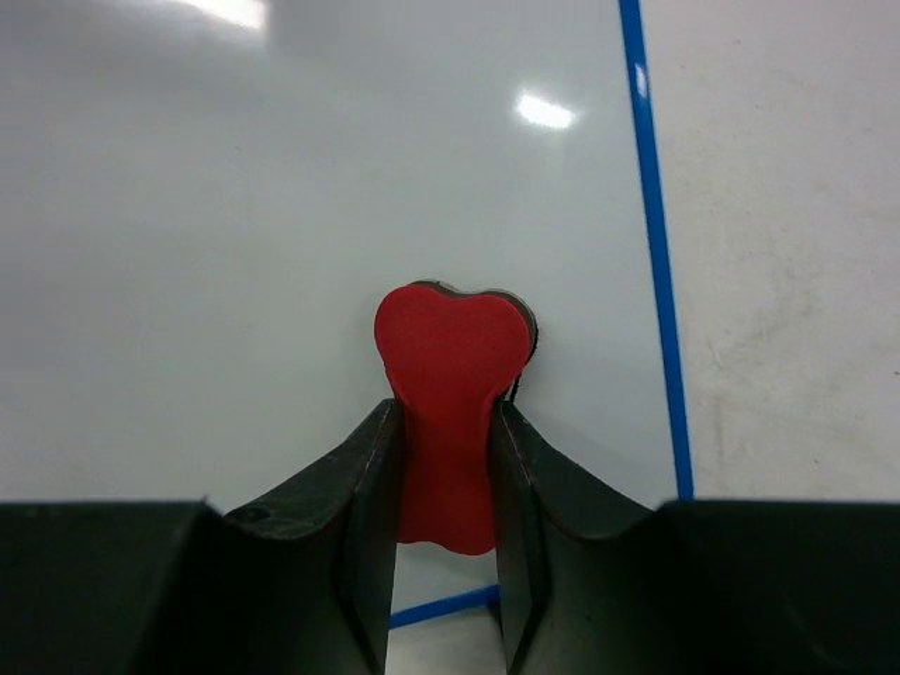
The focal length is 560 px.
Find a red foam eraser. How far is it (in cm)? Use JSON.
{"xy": [454, 348], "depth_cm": 13.4}
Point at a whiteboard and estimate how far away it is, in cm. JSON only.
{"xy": [229, 172], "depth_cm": 28.5}
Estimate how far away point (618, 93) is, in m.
0.298
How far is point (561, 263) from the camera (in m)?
0.255
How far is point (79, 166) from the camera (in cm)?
29.1
